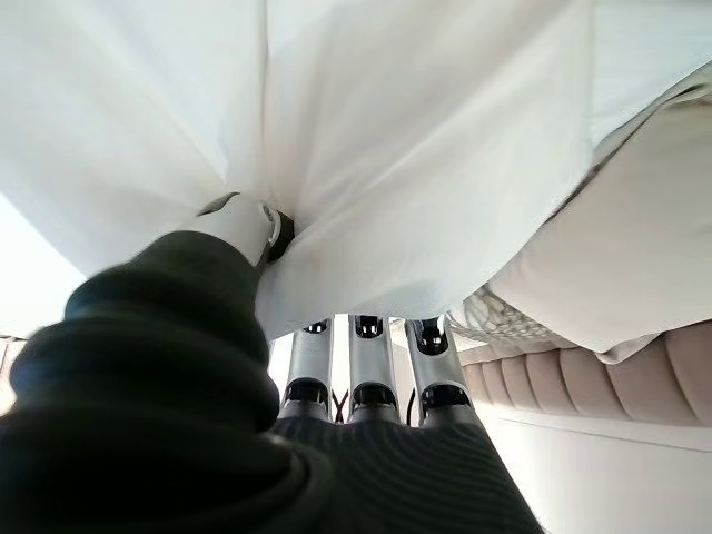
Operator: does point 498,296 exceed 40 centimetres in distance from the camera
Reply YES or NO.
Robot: YES.
